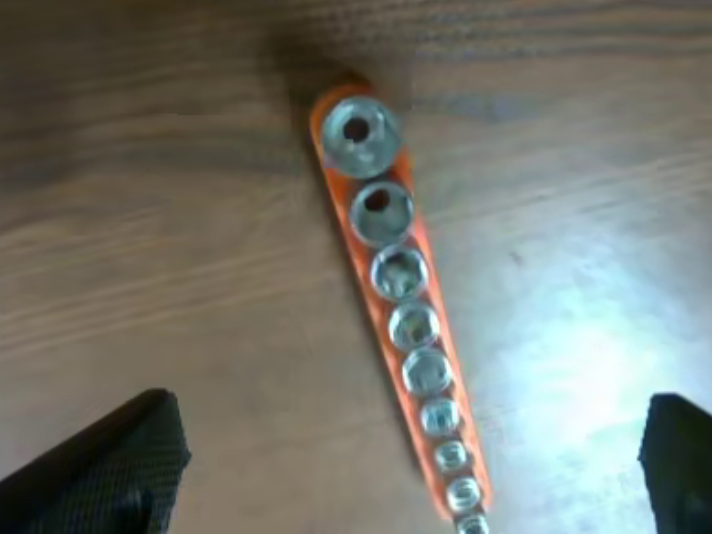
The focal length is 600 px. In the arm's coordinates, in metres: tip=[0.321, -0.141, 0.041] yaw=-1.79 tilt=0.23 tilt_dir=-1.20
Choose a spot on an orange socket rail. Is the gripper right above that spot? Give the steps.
Orange socket rail: pixel (432, 284)
Spot straight below the gripper: (372, 309)
Error right in the picture ~ 0.016 m
Error up in the picture ~ 0.002 m
Picture right, in the arm's axes = (cos(yaw), sin(yaw)) = (cos(-1.79), sin(-1.79)) = (-0.217, -0.976)
Picture up, in the arm's axes = (-sin(yaw), cos(yaw)) = (0.976, -0.217)
Move = error right * picture right + error up * picture up = 0.016 * (-0.217, -0.976) + 0.002 * (0.976, -0.217) = (-0.002, -0.016) m
Goal = tip + move = (0.321, -0.141) + (-0.002, -0.016) = (0.319, -0.157) m
Length of the move = sqrt((-0.002)**2 + (-0.016)**2) = 0.016 m
Lined up (within 0.02 m)? 0.016 < 0.02, so yes
